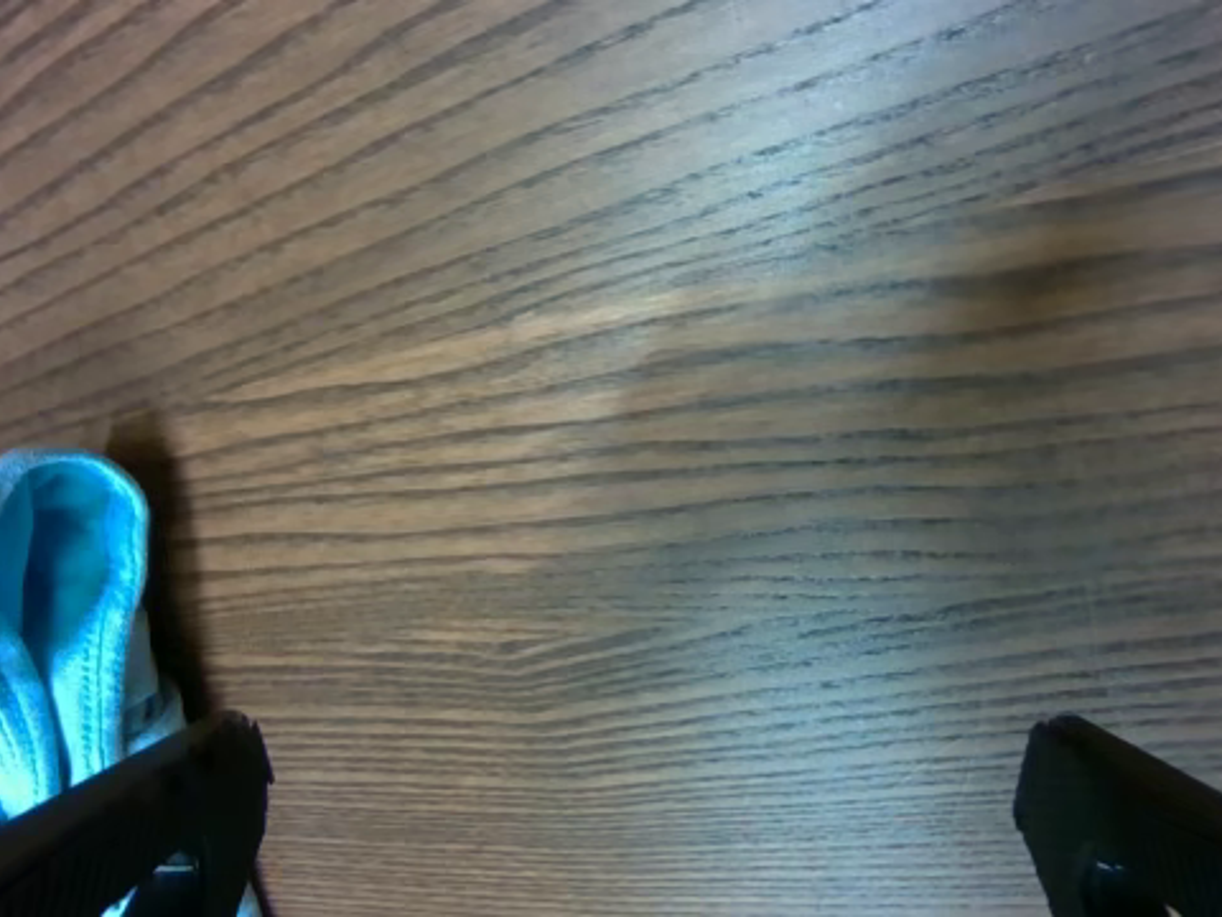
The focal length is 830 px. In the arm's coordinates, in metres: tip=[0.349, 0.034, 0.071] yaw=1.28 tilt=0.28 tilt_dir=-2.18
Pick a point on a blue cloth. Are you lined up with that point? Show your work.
Blue cloth: pixel (1, 691)
Going straight down, the gripper lands at: (747, 499)
Gap right in the picture ~ -0.163 m
Gap up in the picture ~ -0.050 m
Picture right, in the arm's axes = (cos(yaw), sin(yaw)) = (cos(1.28), sin(1.28)) = (0.287, 0.958)
Picture up, in the arm's axes = (-sin(yaw), cos(yaw)) = (-0.958, 0.287)
Move = gap right * picture right + gap up * picture up = -0.163 * (0.287, 0.958) + (-0.050) * (-0.958, 0.287) = (0.001, -0.171) m
Goal = tip + move = (0.349, 0.034) + (0.001, -0.171) = (0.350, -0.137) m
Distance to move = sqrt(0.001**2 + (-0.171)**2) = 0.171 m
Lined up (within 0.02 m)? 0.171 >= 0.02, so no
